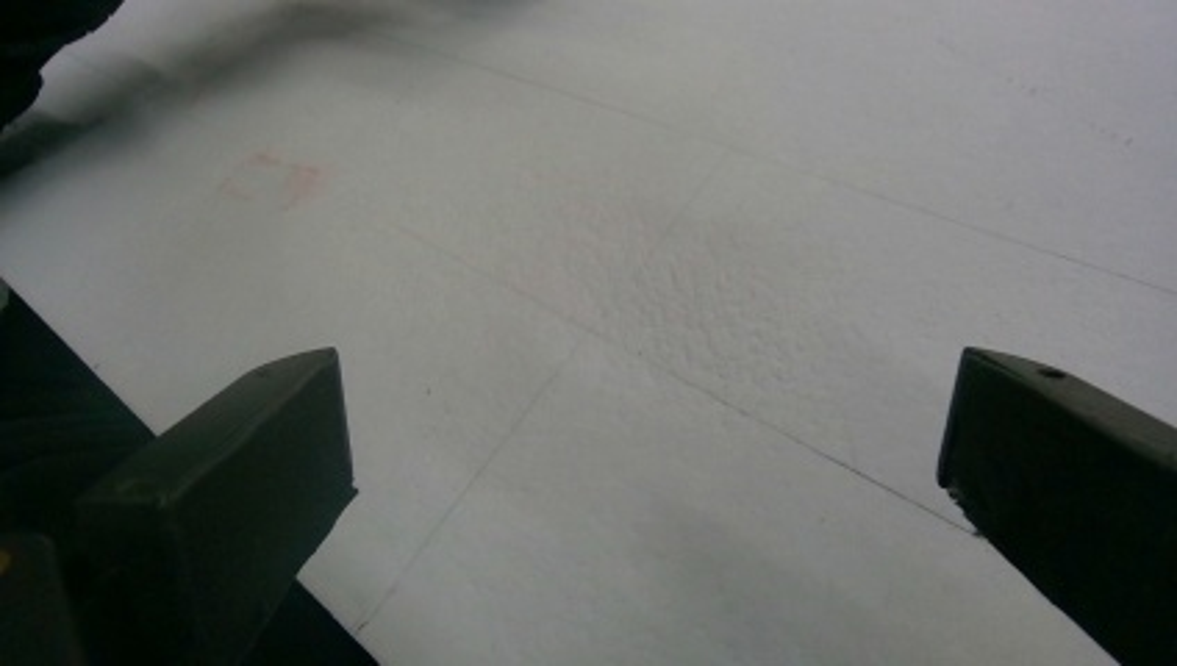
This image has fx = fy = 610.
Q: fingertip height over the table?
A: 6.6 cm
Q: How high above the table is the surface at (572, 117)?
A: 0.0 cm
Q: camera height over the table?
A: 16.6 cm
